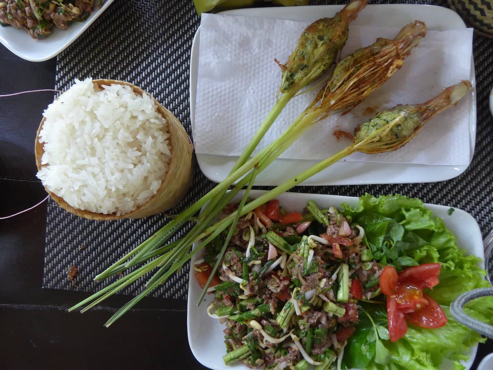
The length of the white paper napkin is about 242 millimetres.
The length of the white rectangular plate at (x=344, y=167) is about 260 millimetres.
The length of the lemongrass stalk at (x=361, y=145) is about 364 millimetres.
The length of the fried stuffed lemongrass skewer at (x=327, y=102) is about 378 millimetres.
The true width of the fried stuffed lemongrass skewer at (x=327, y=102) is 37 millimetres.
